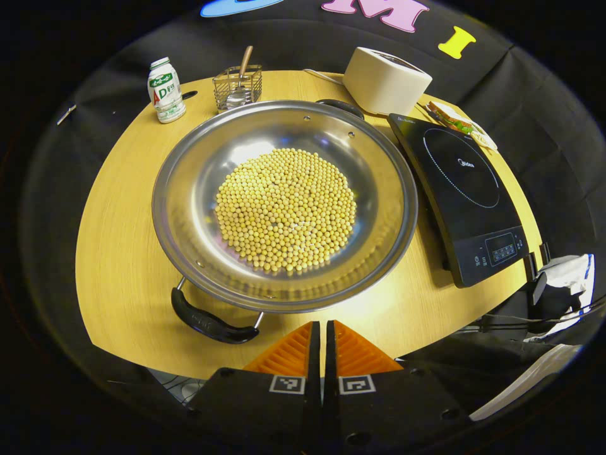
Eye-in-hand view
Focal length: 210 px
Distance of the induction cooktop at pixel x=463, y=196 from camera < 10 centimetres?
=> no
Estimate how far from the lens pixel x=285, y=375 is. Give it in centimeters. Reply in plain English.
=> Maybe 6.4 centimetres.
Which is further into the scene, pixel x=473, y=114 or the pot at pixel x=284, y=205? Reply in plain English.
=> It would be pixel x=473, y=114.
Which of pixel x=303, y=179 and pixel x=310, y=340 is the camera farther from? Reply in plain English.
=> Pixel x=303, y=179, I'd say.
